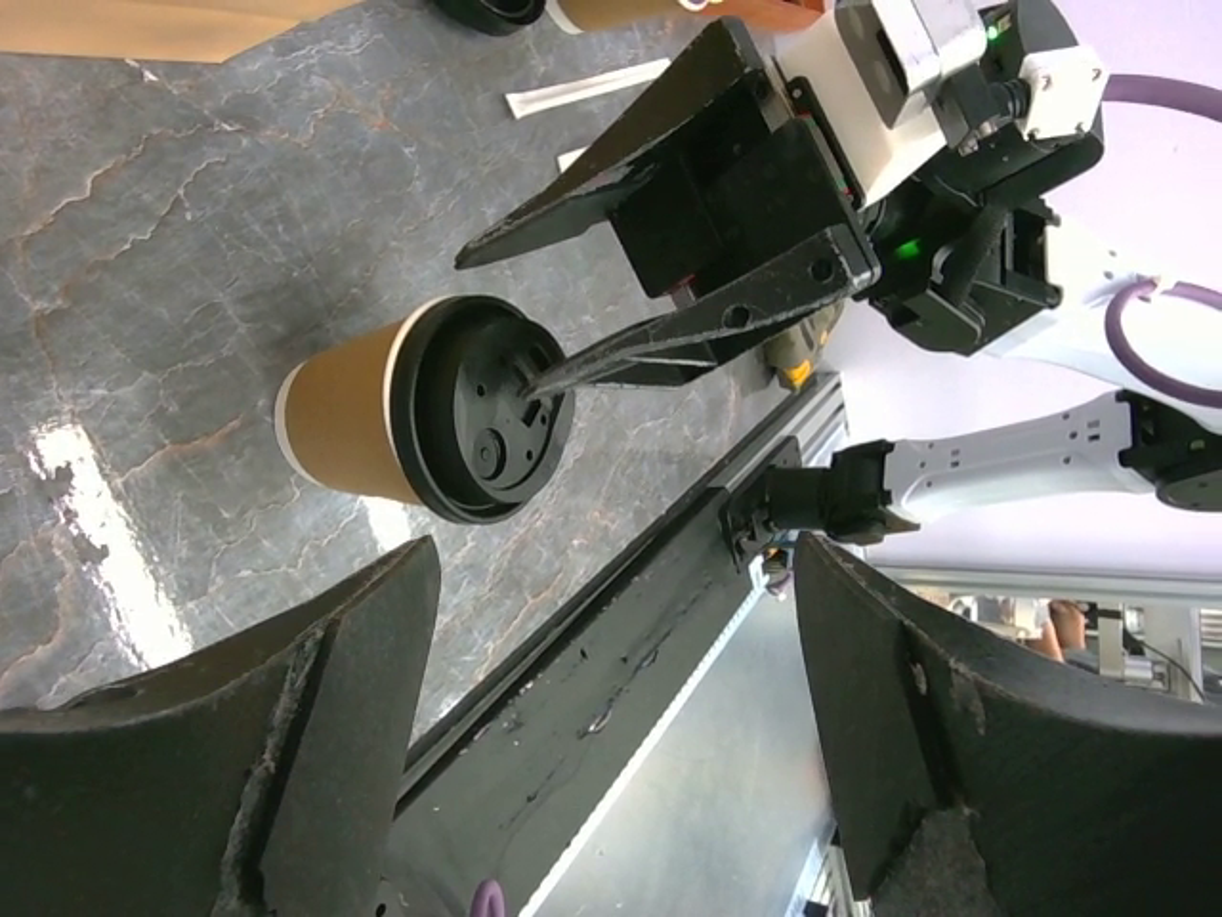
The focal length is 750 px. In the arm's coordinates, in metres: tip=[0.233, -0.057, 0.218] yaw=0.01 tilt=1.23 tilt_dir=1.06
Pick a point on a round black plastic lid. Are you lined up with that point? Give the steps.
Round black plastic lid: at (482, 447)
Spot straight below the gripper: (137, 540)
Error right in the image ≈ 0.072 m
Error up in the image ≈ 0.034 m
Image right, in the arm's axes = (cos(yaw), sin(yaw)) = (cos(0.01), sin(0.01)) = (1.000, 0.010)
Image up, in the arm's axes = (-sin(yaw), cos(yaw)) = (-0.010, 1.000)
Move = error right × image right + error up × image up = 0.072 × (1.000, 0.010) + 0.034 × (-0.010, 1.000) = (0.072, 0.035) m
New position = tip + move = (0.233, -0.057) + (0.072, 0.035) = (0.305, -0.022) m
Distance to move = √(0.072² + 0.035²) = 0.080 m
Lined up (within 0.02 m)? 0.080 ≥ 0.02, so no
